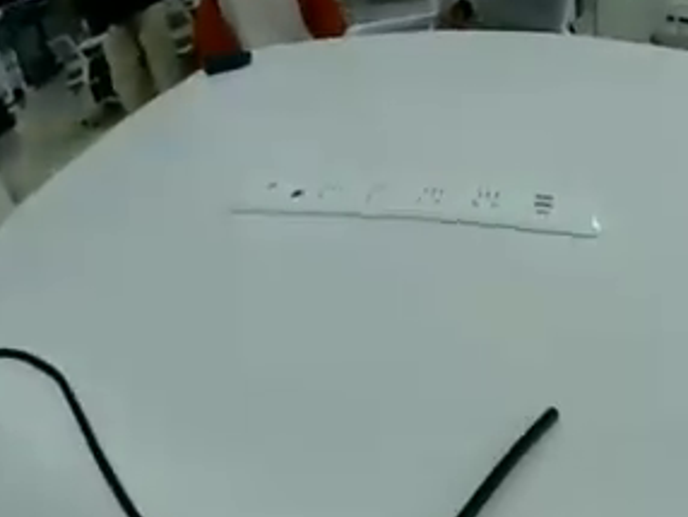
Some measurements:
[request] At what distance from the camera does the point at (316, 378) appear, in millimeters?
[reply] approximately 269 mm
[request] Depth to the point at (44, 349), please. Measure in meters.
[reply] approximately 0.363 m
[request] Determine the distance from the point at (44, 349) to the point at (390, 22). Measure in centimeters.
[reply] approximately 130.2 cm
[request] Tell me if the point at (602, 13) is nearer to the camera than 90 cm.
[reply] no
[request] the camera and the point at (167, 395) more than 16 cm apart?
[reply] yes
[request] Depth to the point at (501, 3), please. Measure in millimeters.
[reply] approximately 1157 mm
